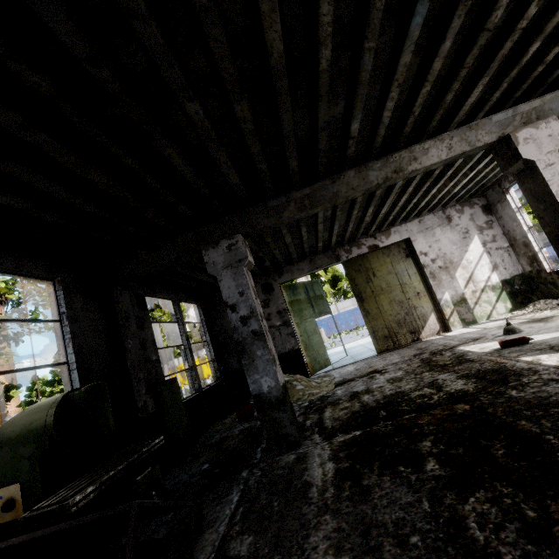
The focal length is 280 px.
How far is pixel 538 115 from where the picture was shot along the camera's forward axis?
16.6ft

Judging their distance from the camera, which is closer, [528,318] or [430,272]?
[528,318]

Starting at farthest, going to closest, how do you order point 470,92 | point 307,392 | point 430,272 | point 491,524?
point 430,272
point 307,392
point 470,92
point 491,524

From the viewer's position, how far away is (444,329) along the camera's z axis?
419 inches

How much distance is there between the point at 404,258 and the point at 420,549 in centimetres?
1038

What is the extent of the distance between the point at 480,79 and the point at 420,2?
2.23 m

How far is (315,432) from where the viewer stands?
5.11 metres

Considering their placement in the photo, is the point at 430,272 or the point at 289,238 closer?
the point at 289,238

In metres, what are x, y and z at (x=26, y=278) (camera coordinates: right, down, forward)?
(-4.31, -0.02, 4.77)

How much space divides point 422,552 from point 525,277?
11639mm

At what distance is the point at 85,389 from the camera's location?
3125mm

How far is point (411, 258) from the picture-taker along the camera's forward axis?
1122 centimetres

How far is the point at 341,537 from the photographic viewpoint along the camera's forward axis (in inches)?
98.1

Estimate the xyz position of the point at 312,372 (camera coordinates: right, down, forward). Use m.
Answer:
(1.31, 3.72, 11.16)

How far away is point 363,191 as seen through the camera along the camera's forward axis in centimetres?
543

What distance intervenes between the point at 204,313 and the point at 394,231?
838cm

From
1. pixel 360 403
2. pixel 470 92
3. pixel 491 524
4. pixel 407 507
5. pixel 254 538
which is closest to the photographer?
pixel 491 524

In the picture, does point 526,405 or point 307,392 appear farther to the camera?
point 307,392

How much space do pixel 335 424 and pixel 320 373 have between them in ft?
19.4

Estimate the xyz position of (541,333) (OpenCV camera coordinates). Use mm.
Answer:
(6064, 1241, 6457)

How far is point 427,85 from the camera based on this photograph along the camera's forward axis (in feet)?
13.1

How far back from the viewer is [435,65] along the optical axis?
3.69m

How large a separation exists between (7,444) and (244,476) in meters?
3.01
